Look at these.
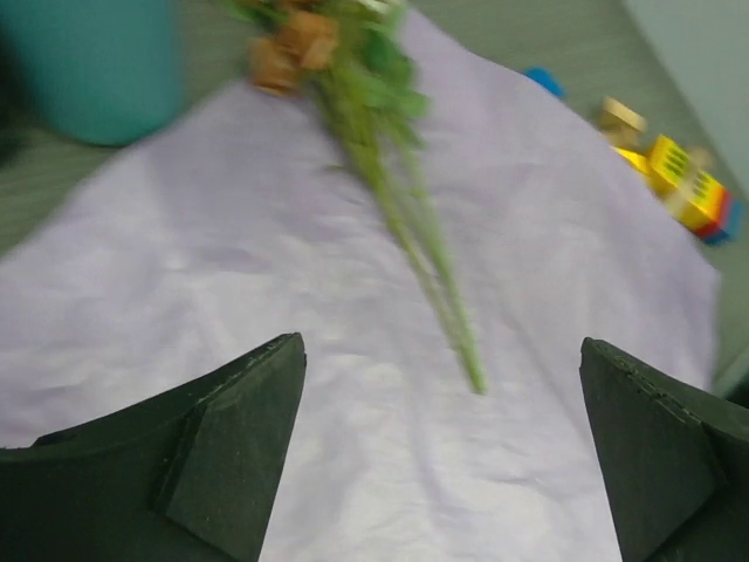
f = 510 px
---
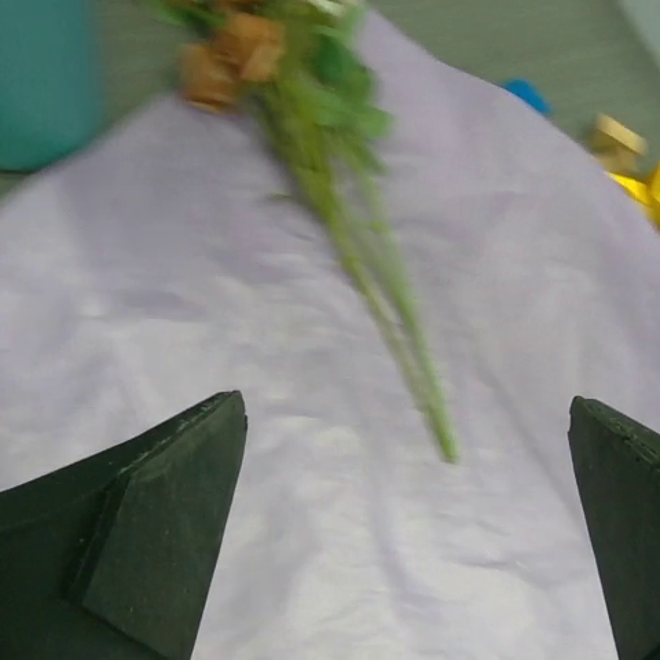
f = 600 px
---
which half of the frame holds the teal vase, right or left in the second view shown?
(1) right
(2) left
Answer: 2
